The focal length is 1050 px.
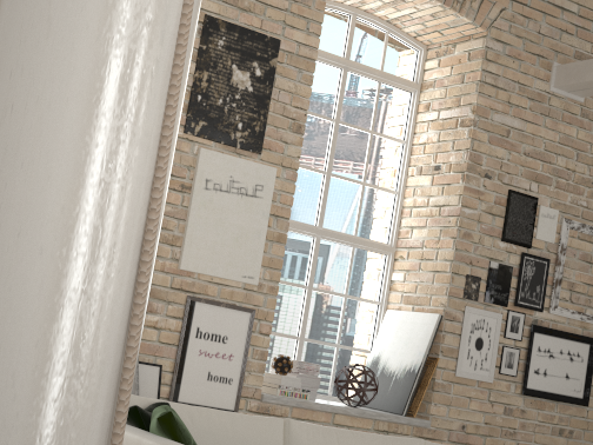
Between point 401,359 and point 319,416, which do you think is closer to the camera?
point 319,416

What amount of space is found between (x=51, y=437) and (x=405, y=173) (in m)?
7.44

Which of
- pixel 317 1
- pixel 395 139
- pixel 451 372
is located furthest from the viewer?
pixel 395 139

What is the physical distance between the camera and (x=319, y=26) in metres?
7.17

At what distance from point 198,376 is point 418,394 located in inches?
71.7

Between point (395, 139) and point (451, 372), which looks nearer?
point (451, 372)

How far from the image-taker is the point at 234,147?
6780mm

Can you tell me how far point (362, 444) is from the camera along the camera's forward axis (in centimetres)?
567

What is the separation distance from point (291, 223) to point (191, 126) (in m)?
1.49

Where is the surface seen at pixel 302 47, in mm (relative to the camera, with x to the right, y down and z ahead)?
(35, -1168, 7092)

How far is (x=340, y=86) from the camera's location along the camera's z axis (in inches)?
319

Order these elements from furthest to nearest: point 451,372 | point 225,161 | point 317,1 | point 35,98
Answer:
1. point 451,372
2. point 317,1
3. point 225,161
4. point 35,98

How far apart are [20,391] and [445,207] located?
7.05m

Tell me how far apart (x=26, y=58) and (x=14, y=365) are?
33 cm

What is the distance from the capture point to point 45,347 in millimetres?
1080

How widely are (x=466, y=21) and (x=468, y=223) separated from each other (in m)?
1.48

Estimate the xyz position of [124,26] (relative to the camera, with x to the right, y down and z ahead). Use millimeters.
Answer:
(-188, -215, 1135)

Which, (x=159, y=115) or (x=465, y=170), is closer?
(x=159, y=115)

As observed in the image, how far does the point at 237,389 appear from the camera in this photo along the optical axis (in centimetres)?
675

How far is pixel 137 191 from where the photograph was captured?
3.76 ft

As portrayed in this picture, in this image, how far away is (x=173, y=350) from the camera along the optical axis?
650cm

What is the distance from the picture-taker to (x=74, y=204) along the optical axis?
1.10 metres

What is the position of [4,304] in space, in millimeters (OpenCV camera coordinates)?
(-308, 87, 1081)
